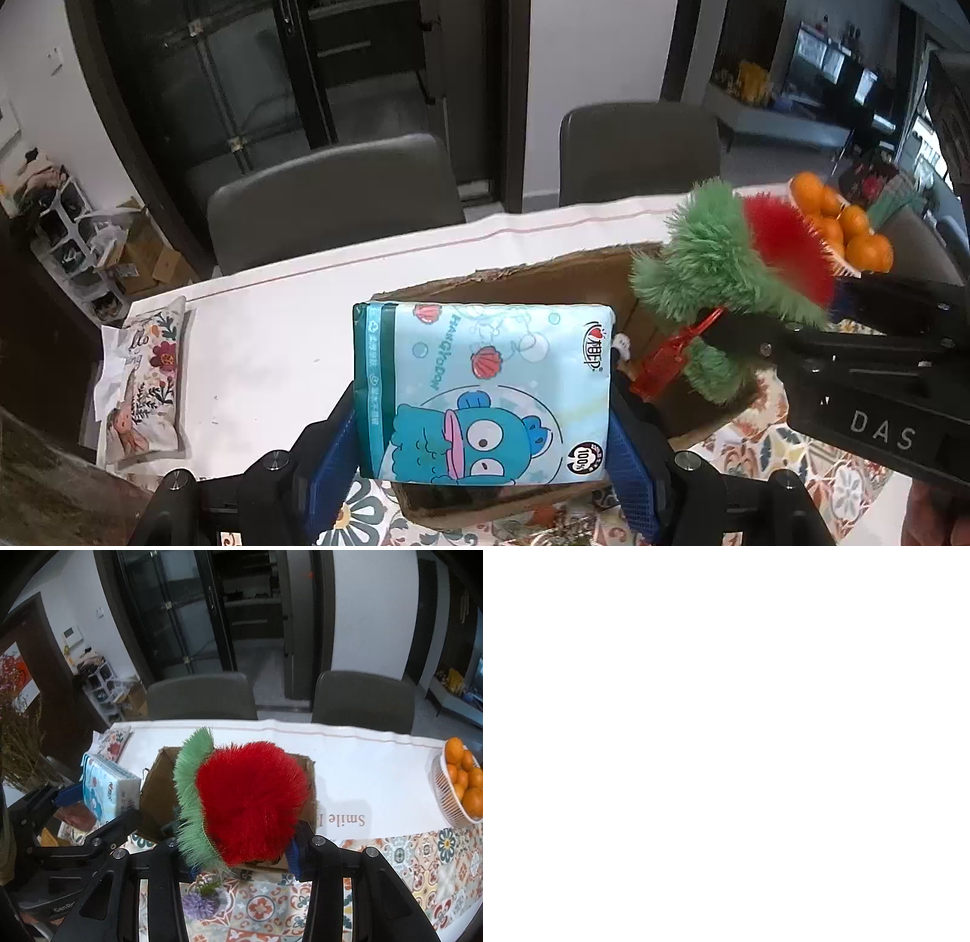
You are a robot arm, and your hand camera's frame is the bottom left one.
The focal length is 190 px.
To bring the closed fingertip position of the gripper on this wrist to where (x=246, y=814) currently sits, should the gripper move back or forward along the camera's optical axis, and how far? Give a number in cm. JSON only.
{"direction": "back", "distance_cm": 5.1}

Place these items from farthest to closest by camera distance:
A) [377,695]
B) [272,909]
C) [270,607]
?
[270,607] > [377,695] > [272,909]

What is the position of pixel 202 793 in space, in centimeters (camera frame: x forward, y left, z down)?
(8.0, 1.8, 1.6)

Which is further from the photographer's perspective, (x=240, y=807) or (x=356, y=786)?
(x=356, y=786)

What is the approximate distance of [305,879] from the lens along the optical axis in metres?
0.067

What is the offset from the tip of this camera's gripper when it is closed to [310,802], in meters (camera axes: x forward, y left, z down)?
(0.079, -0.078, 0.017)

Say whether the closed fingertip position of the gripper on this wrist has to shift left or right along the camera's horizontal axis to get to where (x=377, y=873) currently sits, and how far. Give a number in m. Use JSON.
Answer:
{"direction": "right", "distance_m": 0.054}

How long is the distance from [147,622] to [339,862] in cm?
171.8

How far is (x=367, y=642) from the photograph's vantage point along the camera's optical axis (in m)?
0.825

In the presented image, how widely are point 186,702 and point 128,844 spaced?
43.8cm

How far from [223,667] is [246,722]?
1047 millimetres

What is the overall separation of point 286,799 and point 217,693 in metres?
0.478

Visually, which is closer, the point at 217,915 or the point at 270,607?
the point at 217,915

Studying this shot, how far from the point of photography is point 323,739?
43.7 cm

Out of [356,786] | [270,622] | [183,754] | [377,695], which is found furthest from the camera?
[270,622]

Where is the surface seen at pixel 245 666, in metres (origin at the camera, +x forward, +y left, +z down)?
(2.264, -0.011, -1.217)

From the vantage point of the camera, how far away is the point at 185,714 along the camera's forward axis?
0.564 m

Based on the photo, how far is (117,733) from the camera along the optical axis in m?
0.510

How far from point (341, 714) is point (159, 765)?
0.480m

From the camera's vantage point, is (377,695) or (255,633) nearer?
(377,695)

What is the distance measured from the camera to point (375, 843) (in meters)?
0.268

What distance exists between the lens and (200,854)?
0.242ft

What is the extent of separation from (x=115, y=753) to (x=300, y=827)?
0.590 m

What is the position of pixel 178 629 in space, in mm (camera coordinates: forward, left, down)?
(1111, 504, -983)

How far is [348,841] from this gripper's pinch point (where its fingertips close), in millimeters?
280

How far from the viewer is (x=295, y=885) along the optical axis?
0.258 m

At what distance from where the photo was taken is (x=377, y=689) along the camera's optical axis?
416 mm
